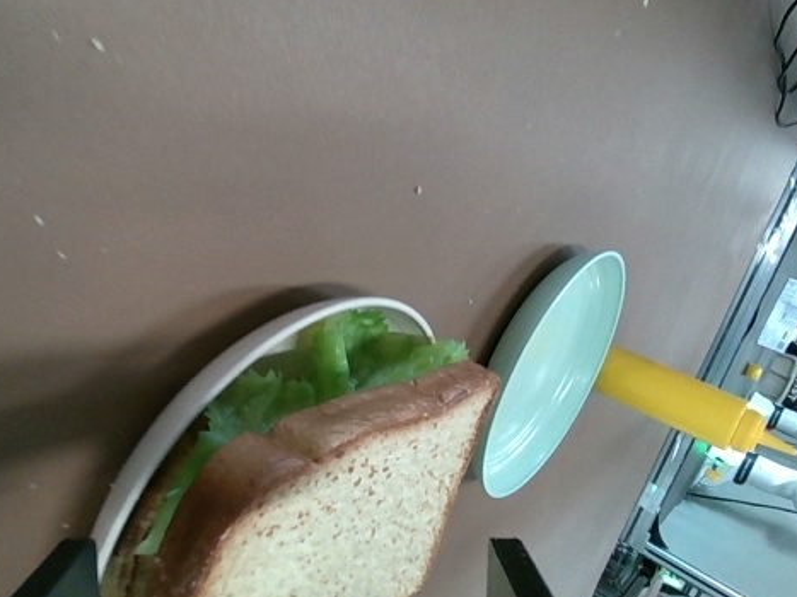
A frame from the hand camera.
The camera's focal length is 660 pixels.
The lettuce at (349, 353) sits 12.0 cm from the gripper's fingertips.
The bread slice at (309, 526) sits 5.2 cm from the gripper's fingertips.
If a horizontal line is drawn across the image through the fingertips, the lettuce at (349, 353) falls above it.
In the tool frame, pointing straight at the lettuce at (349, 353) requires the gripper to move up.
